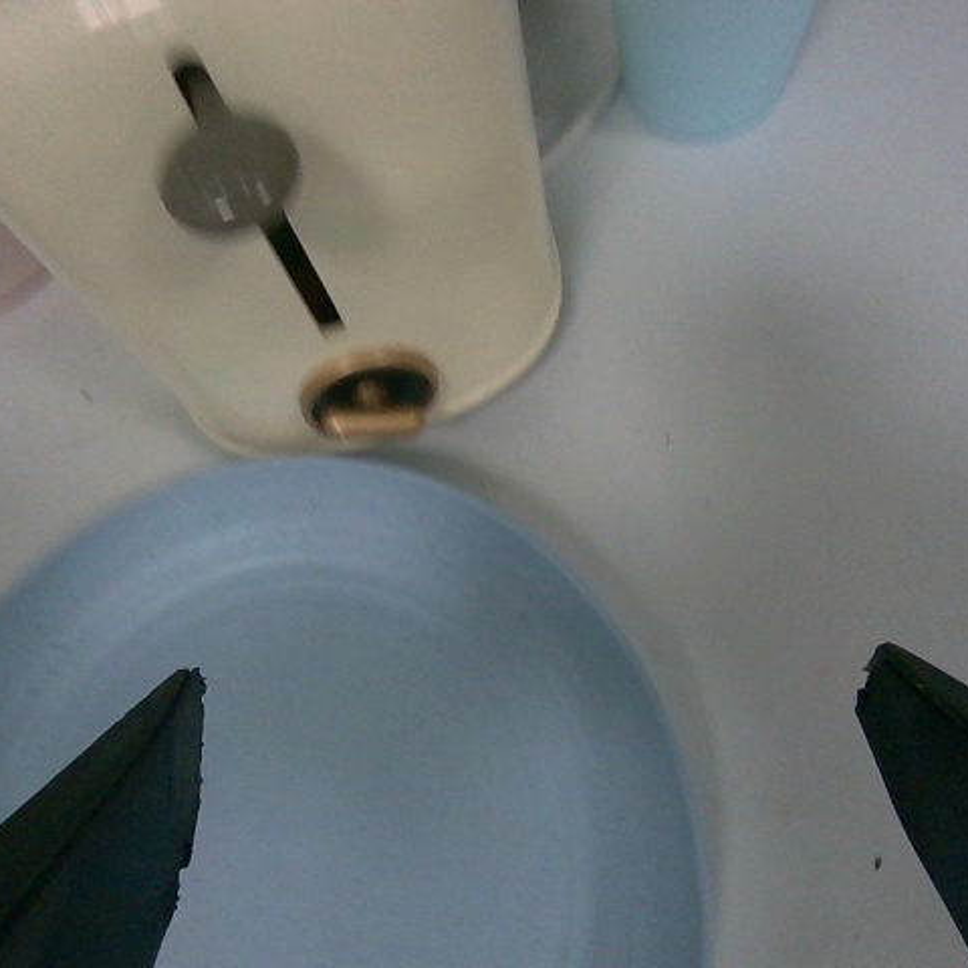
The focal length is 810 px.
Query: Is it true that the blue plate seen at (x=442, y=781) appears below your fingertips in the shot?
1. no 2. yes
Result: 2.
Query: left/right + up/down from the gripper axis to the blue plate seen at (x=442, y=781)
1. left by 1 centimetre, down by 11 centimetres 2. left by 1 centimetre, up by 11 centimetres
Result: 1.
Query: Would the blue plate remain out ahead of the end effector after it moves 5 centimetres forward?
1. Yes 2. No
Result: 1.
